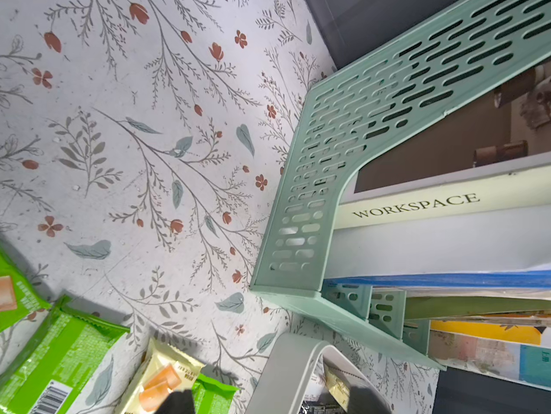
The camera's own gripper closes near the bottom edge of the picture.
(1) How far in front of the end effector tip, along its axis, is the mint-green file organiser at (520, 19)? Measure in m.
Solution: 0.186 m.
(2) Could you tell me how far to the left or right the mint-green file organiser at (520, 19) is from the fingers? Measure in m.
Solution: Right 0.179 m.
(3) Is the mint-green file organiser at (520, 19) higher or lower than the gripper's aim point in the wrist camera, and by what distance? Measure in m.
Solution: Up 0.125 m.
